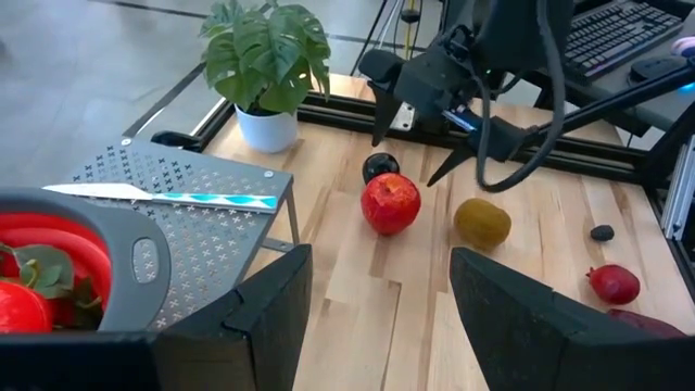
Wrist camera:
[request] What distance is the surface at (x=152, y=117) from the camera at?
A) 4184 millimetres B) 970 millimetres C) 2015 millimetres
[reply] C)
[request] Q: distance between the surface at (x=127, y=236) and the surface at (x=150, y=222)?
A) 31 millimetres B) 61 millimetres C) 16 millimetres
[reply] C)
[request] Estimate the true distance between the surface at (x=202, y=108) and the surface at (x=179, y=42).
A) 2625 millimetres B) 4502 millimetres C) 892 millimetres D) 1530 millimetres
[reply] C)
[request] Which object, the surface at (x=150, y=222) or the surface at (x=247, y=154), has more distance to the camera?
A) the surface at (x=247, y=154) B) the surface at (x=150, y=222)
[reply] A)
[request] Which sits further from the lens, the surface at (x=567, y=221) or the surface at (x=202, y=108)?
A) the surface at (x=567, y=221) B) the surface at (x=202, y=108)
[reply] B)
[request] Looking at this photo, what's the depth of the surface at (x=179, y=42)?
A) 6645 millimetres B) 2612 millimetres C) 10599 millimetres D) 4166 millimetres
[reply] B)
